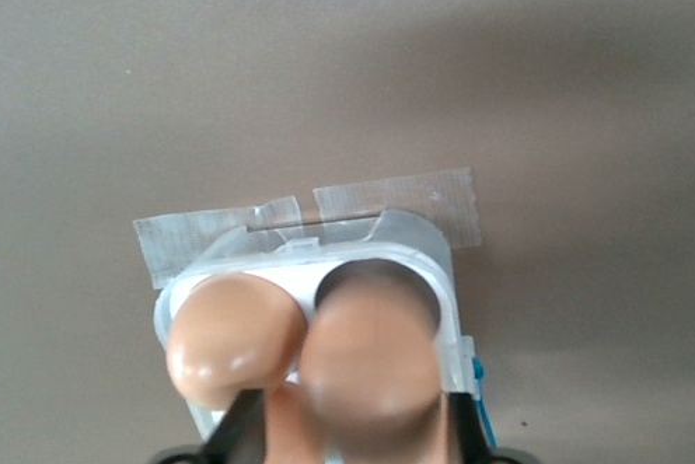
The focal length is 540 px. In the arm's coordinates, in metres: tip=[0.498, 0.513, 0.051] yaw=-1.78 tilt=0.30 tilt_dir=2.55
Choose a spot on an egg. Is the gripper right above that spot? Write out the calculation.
Egg: at (370, 396)
Spot straight below the gripper: (358, 419)
Error right in the picture ≈ 0.006 m
Error up in the picture ≈ 0.021 m
Picture right, in the arm's axes = (cos(yaw), sin(yaw)) = (cos(-1.78), sin(-1.78)) = (-0.208, -0.978)
Picture up, in the arm's axes = (-sin(yaw), cos(yaw)) = (0.978, -0.208)
Move = error right × picture right + error up × picture up = 0.006 × (-0.208, -0.978) + 0.021 × (0.978, -0.208) = (0.019, -0.010) m
Goal = tip + move = (0.498, 0.513) + (0.019, -0.010) = (0.517, 0.503) m
Length of the move = √(0.019² + (-0.010)²) = 0.021 m
Lined up (within 0.02 m)? 0.021 ≥ 0.02, so no
